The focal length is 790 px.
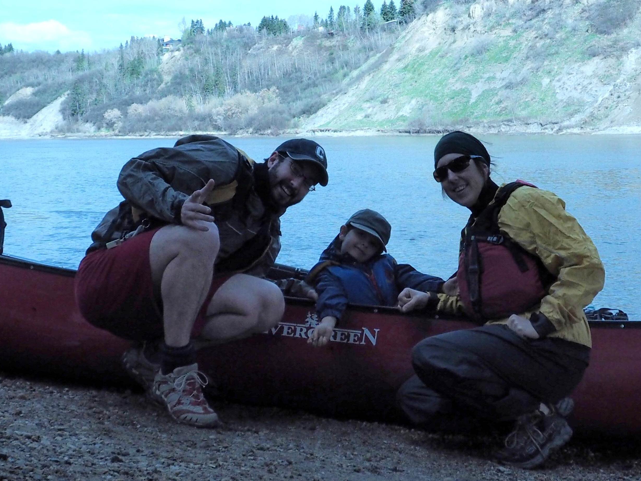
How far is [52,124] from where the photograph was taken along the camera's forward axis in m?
63.4

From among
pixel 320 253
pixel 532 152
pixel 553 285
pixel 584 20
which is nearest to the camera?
pixel 553 285

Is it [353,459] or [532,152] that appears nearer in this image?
[353,459]

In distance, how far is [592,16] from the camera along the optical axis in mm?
50408

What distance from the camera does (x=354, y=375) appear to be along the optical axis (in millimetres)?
3020

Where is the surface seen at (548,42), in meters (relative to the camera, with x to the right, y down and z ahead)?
(14.29, -12.43, 49.20)

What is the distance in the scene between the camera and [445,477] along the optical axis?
8.01ft

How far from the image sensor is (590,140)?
31.6 meters

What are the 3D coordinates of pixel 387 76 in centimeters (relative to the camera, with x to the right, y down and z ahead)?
(444, -1094, 5244)

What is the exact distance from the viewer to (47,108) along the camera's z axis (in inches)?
2679

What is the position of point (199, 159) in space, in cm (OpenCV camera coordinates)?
(-41, -28, 267)

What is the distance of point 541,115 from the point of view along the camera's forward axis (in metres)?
40.1

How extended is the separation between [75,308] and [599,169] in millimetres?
16482

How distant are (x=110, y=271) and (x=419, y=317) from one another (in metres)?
1.13

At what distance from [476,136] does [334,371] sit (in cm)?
3592

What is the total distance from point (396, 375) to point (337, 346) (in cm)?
25

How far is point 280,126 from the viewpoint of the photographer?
146ft

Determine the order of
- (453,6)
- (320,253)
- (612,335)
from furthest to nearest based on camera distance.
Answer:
(453,6)
(320,253)
(612,335)

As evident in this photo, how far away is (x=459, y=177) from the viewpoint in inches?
103

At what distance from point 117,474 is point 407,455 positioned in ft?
3.52

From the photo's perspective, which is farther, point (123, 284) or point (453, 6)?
point (453, 6)

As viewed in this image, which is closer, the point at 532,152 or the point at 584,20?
the point at 532,152

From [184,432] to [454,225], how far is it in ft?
28.6
